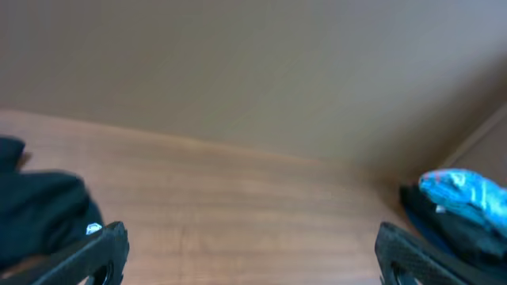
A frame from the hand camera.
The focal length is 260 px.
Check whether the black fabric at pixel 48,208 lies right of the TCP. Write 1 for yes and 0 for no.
0
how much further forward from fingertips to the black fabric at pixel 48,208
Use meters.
roughly 0.19 m
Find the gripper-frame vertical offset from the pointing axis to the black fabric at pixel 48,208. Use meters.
0.15 m down
